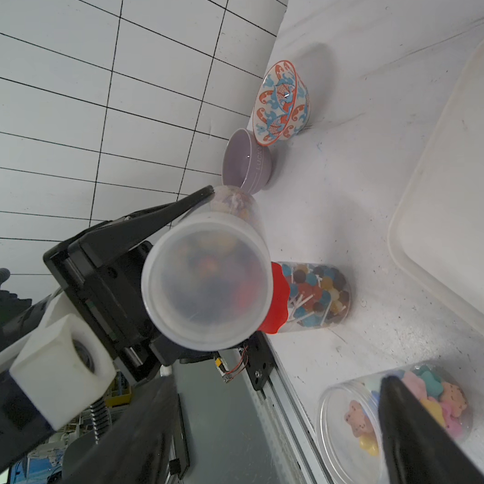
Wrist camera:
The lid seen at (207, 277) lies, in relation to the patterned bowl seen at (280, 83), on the left side of it in the image.
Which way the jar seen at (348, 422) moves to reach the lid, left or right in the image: left.
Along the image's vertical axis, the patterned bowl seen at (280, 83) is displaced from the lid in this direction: up.
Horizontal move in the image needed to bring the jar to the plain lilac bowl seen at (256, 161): left.
